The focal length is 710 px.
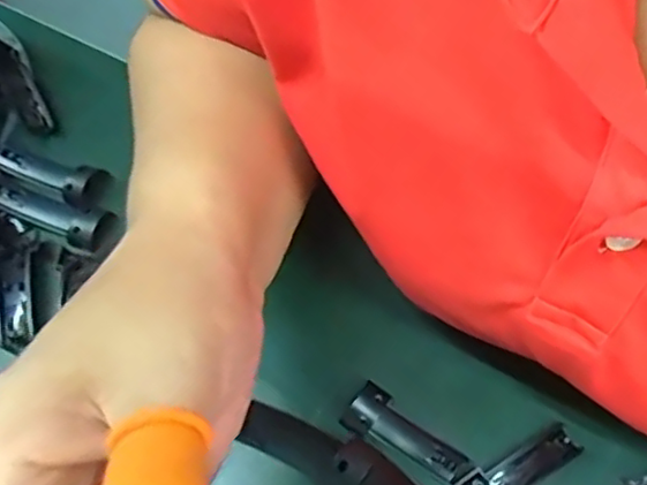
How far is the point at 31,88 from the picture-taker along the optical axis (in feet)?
1.481

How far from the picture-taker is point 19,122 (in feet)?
1.453

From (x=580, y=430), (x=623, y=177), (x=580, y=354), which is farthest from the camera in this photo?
(x=580, y=430)

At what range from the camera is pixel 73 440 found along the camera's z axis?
17.3 centimetres

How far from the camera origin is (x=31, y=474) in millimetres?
168

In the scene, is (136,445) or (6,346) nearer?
(136,445)

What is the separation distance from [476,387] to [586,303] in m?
0.128

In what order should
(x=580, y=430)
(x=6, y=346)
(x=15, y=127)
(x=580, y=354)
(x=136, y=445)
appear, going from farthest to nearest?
(x=15, y=127) → (x=6, y=346) → (x=580, y=430) → (x=580, y=354) → (x=136, y=445)

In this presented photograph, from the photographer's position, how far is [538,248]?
239 mm

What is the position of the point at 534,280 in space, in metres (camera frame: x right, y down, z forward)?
(0.076, 0.014, 0.245)

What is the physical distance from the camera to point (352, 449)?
25.5 centimetres

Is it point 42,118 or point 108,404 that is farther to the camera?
point 42,118

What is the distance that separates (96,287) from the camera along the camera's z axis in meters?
0.202

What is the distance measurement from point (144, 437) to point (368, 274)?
22.6 cm

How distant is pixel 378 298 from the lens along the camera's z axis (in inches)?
14.77

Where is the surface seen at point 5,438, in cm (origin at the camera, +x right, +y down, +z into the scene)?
(-7.0, 4.3, 16.8)

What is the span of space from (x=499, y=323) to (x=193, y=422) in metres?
0.141

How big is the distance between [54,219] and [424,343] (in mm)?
214

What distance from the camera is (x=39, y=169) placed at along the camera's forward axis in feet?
1.413

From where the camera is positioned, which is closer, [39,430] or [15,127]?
[39,430]

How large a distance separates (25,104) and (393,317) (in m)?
0.258

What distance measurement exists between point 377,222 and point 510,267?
2.34 inches

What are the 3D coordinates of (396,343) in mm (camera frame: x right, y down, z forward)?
(39, 53, 368)
